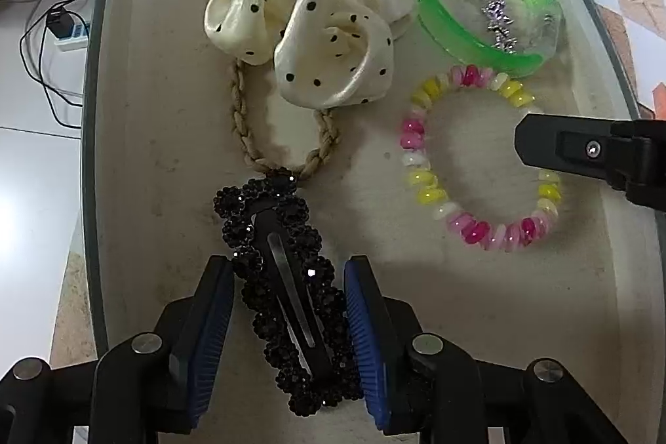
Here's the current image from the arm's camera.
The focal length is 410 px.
<question>Could you tell me the width of the black beaded hair clip located at (291, 290)?</question>
<answer>around 27 mm</answer>
<question>Camera distance of the black beaded hair clip located at (291, 290)?</question>
<answer>around 116 mm</answer>
